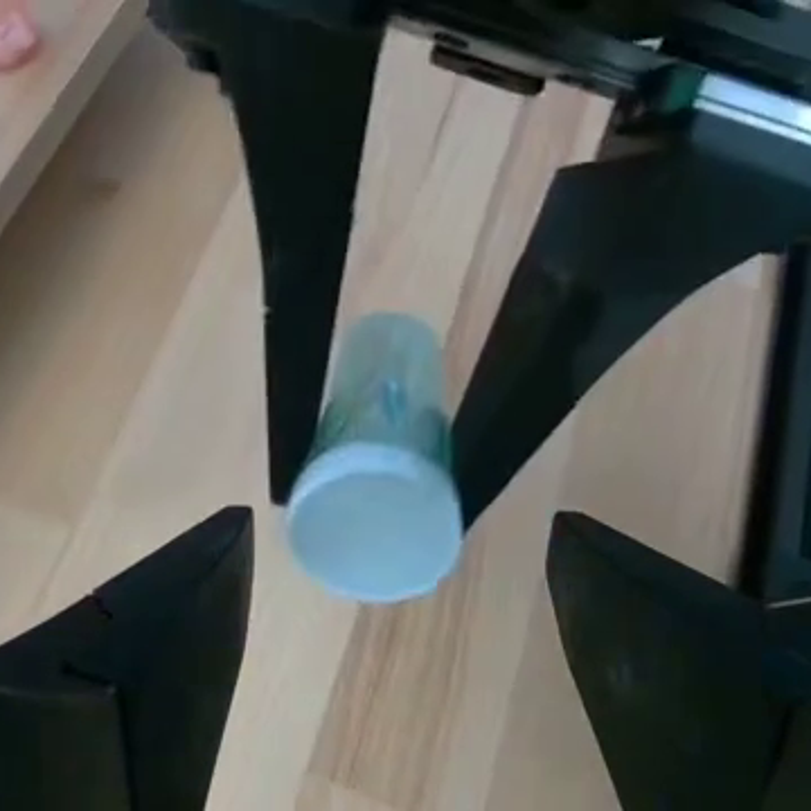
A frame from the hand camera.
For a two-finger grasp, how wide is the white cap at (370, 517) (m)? Approx. 0.026 meters.
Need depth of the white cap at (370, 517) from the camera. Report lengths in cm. Approx. 11.1 centimeters.
